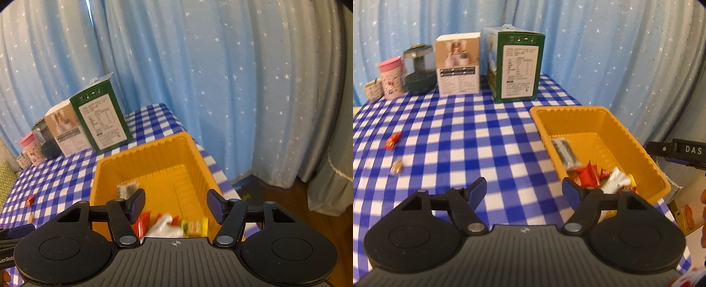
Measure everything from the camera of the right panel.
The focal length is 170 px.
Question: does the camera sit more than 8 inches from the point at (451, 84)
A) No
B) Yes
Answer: B

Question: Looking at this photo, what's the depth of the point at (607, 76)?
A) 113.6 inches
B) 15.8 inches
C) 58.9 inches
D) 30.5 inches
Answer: D

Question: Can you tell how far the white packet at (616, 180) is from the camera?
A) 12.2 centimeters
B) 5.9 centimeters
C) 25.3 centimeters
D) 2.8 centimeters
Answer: C

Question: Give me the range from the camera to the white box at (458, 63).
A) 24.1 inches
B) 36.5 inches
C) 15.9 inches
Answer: C

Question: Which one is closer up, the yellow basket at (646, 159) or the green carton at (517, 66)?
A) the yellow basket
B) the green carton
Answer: A

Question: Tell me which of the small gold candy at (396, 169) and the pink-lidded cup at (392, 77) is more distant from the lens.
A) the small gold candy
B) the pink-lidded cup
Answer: B

